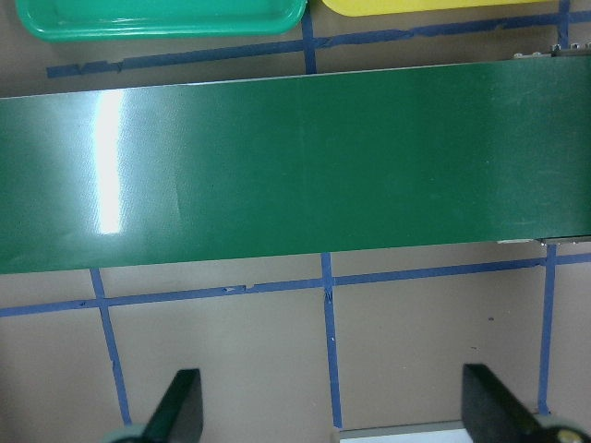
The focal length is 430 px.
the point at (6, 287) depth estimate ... 0.461 m
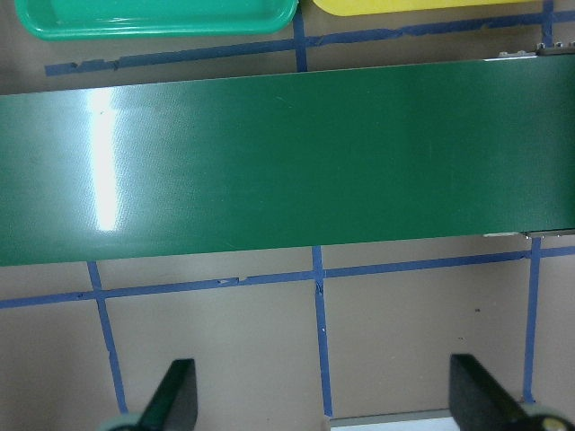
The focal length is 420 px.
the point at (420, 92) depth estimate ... 0.344 m
